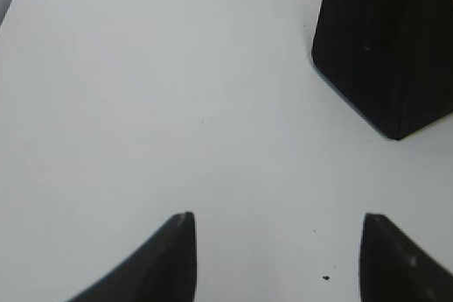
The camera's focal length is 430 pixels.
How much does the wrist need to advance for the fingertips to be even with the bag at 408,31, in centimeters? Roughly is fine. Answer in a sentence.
In the pointing direction, the distance still to close between the jaws and the bag at 408,31 is 25 cm.
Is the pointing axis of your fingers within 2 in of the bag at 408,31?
No.
